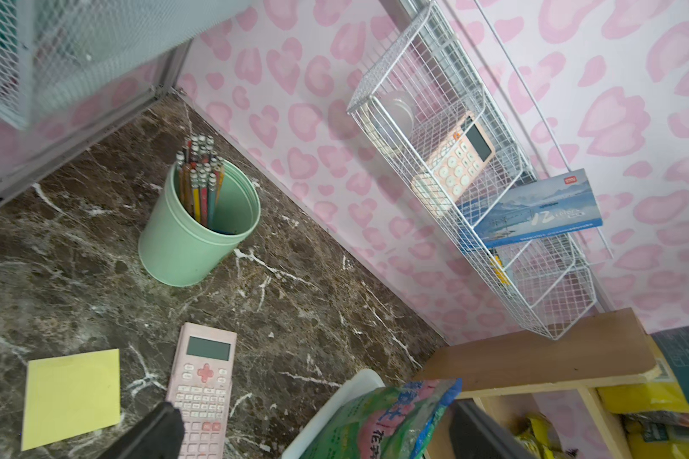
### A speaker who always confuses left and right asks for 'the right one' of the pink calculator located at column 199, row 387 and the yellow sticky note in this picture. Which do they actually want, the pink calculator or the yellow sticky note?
the yellow sticky note

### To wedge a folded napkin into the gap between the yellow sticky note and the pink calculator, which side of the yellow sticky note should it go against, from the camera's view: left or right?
right

